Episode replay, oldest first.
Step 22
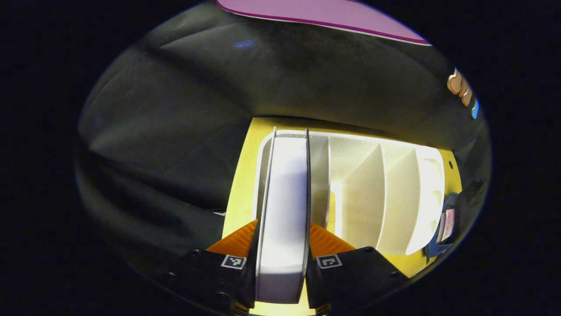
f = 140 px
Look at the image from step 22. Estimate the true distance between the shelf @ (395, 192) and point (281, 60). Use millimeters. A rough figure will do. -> 333
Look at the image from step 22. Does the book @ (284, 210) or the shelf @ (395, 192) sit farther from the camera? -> shelf
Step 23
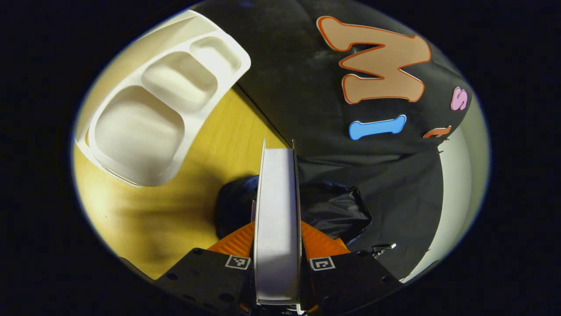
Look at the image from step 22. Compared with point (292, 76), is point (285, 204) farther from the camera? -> no
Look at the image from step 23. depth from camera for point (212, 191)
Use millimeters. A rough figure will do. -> 284
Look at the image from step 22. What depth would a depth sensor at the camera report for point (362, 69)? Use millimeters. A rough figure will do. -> 156
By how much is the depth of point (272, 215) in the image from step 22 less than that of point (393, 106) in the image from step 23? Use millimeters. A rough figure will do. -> 228
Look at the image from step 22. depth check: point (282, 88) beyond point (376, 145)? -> yes
